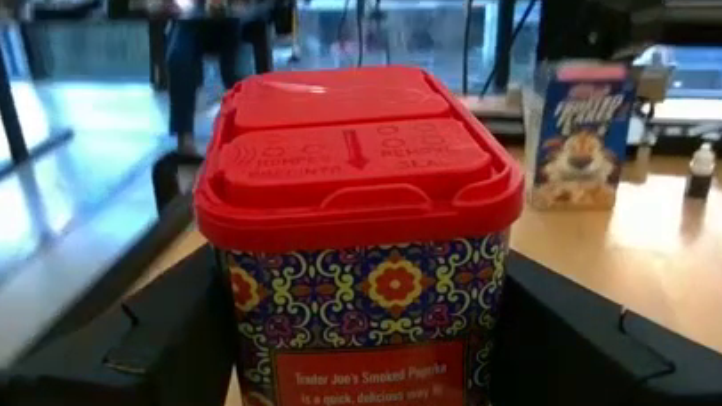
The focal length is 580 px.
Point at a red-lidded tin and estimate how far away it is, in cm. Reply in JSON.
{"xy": [360, 186], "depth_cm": 7.8}
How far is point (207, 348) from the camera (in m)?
0.08
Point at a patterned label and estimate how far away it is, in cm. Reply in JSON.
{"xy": [365, 321], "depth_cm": 8.3}
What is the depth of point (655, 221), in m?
0.49
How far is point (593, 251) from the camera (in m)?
0.46
